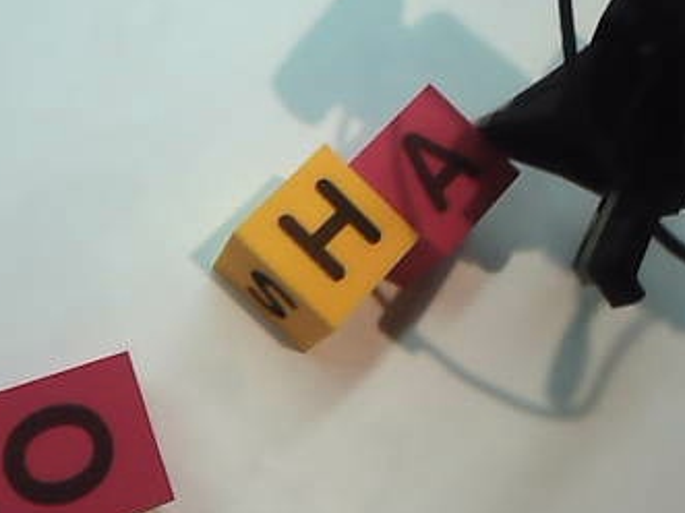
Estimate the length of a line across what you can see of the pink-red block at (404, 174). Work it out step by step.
True size ≈ 5.0 cm
Edges: (371, 141), (465, 235)
Size in the image = √((465 - 371)² + (235 - 141)²) = 133 px
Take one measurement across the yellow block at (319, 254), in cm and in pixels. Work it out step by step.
True size ≈ 4.8 cm
Edges: (266, 201), (363, 298)
Size in the image = √((363 - 266)² + (298 - 201)²) = 137 px
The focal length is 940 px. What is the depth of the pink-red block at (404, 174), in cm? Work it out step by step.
Depth = focal length · true size / size in the image = 940 · 5.0 / 133 = 35.3 cm
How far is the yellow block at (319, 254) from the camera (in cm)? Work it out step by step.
Depth = focal length · true size / size in the image = 940 · 4.8 / 137 = 32.9 cm
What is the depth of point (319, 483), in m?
0.361
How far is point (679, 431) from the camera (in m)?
0.415
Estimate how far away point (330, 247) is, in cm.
32.8
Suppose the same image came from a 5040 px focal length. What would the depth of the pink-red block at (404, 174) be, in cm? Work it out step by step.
Depth = focal length · true size / size in the image = 5040 · 5.0 / 133 = 189.5 cm
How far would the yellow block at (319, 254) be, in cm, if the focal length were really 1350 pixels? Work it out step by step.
Depth = focal length · true size / size in the image = 1350 · 4.8 / 137 = 47.3 cm
